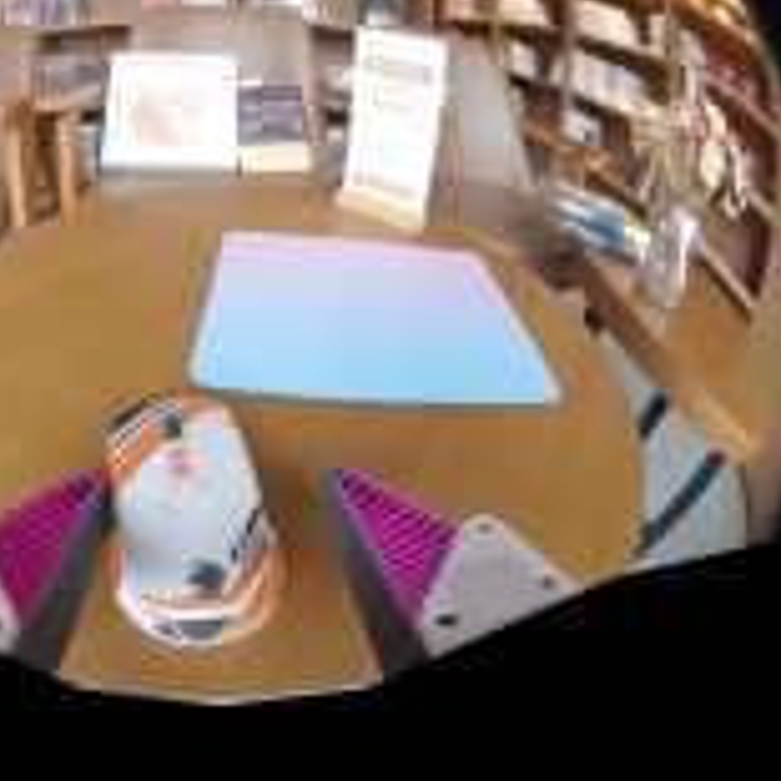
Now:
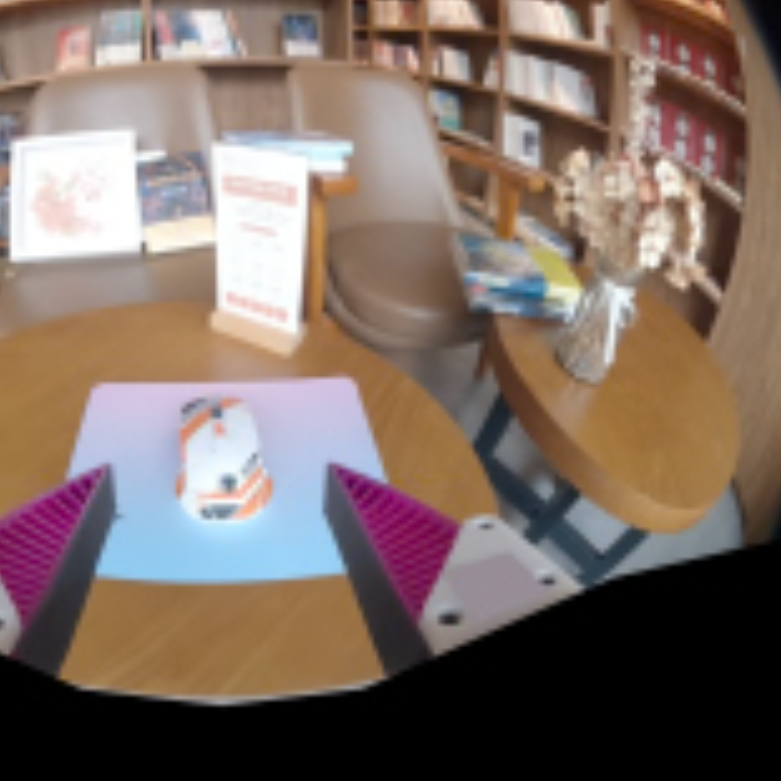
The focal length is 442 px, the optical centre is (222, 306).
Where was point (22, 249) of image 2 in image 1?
[115, 154]
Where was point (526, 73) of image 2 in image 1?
[590, 72]
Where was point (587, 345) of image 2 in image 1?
[661, 272]
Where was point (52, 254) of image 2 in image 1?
[146, 162]
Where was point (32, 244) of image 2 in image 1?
[126, 151]
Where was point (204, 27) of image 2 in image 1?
out of view
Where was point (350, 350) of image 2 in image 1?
[468, 238]
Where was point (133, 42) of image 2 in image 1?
out of view
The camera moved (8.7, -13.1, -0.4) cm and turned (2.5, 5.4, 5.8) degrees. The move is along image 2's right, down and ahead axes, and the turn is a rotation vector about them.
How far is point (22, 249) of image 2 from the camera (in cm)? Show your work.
In image 1: (115, 154)
Lens distortion: too large to triangulate
Estimated depth: about 86.8 cm
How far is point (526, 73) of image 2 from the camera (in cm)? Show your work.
In image 1: (590, 72)
Lens distortion: too large to triangulate
Estimated depth: about 158.5 cm
